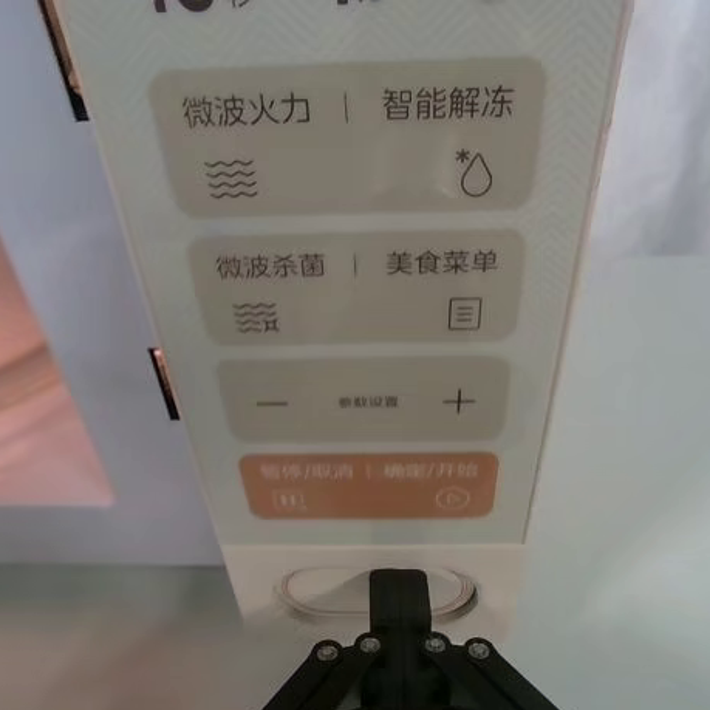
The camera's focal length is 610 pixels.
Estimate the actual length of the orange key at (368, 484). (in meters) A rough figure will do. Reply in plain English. It's about 0.06m long.
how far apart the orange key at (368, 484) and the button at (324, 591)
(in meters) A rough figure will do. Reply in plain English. They're about 0.05m apart.
